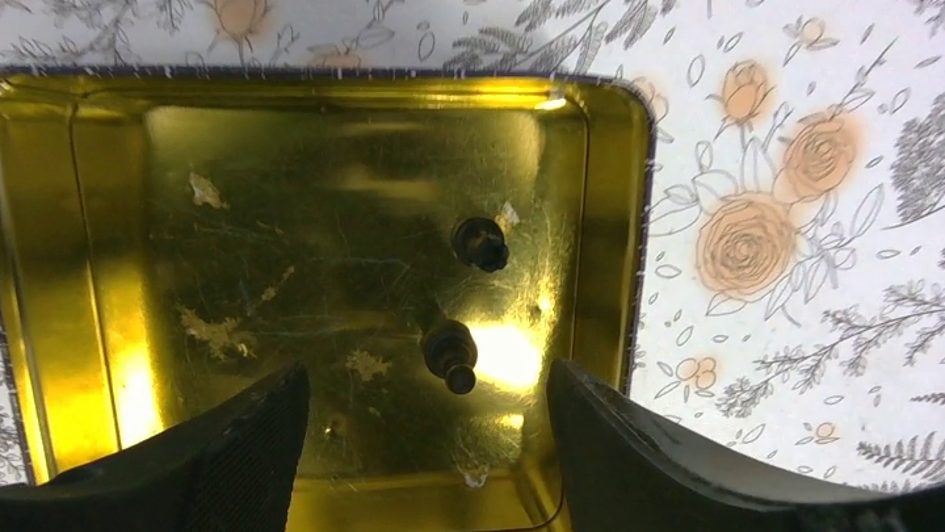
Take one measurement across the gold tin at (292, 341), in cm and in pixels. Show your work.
Real span ≈ 17.0 cm
Edges: (7, 338), (629, 345)
Apparent span = sqrt((629 - 7)^2 + (345 - 338)^2) = 622 px
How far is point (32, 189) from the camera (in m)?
0.15
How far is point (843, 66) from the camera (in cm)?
19.9
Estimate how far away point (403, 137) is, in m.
0.19
